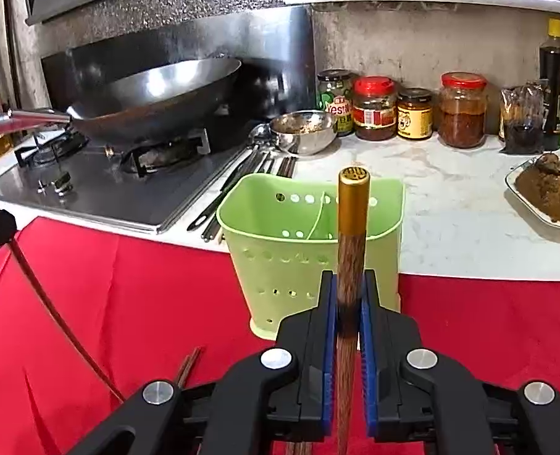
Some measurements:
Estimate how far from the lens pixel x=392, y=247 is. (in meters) ~0.263 m
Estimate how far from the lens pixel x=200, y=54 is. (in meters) ~0.802 m
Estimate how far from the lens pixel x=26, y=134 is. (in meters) ~1.212 m
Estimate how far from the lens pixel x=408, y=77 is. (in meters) ~0.672 m
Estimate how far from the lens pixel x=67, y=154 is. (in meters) ~0.849 m
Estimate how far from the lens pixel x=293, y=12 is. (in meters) ~0.674 m
